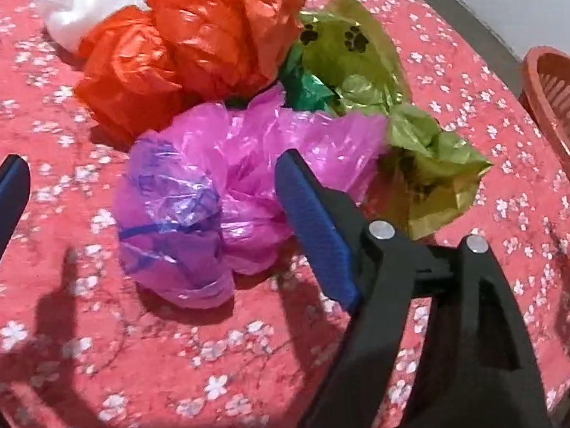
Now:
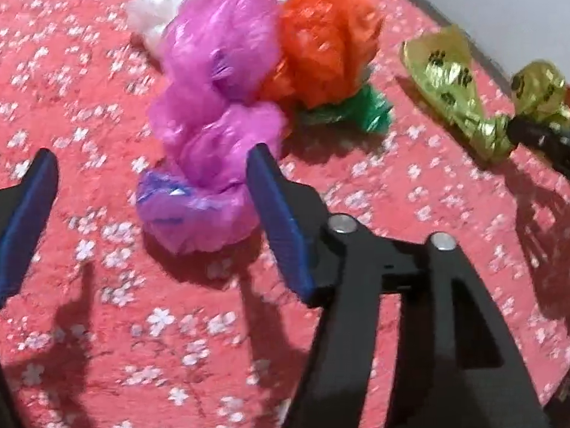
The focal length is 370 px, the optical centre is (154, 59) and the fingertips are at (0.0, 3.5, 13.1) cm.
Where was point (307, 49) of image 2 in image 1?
[186, 30]
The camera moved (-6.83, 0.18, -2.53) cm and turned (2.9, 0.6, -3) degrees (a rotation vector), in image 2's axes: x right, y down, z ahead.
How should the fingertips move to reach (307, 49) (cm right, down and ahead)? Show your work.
Match in image 1: (186, 30)
Lens distortion: too large to triangulate
Estimated depth ≈ 17.3 cm
Right of the camera ≈ 7.6 cm
Down from the camera ≈ -0.5 cm
From the fingertips = (right, down, depth) - fingertips = (7.6, -0.5, 17.3) - (0.0, 3.5, 13.1) = (7.6, -4.0, 4.2) cm
Between the fingers? no
